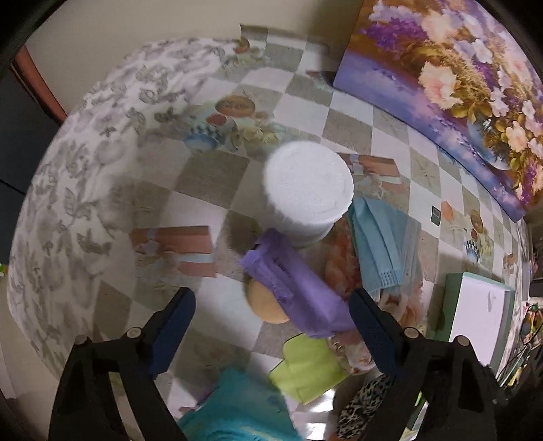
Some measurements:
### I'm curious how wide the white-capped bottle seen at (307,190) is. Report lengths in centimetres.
4.7 centimetres.

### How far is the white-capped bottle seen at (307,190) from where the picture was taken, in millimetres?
102 millimetres.

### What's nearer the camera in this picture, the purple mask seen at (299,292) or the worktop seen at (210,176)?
The purple mask.

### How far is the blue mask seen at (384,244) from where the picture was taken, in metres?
0.140 metres.

